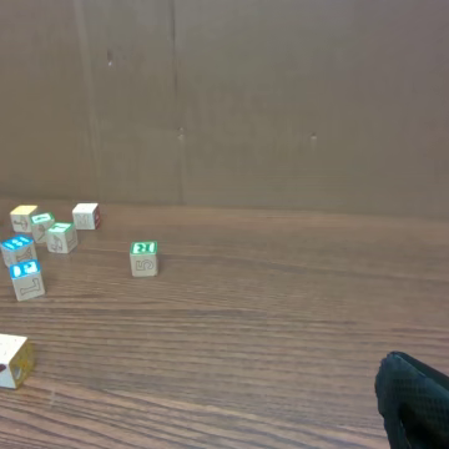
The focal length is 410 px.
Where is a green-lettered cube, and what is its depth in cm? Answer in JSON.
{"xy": [144, 248], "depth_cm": 46.4}
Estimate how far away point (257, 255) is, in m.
0.501
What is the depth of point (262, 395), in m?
0.311
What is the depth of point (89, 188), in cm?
68.9
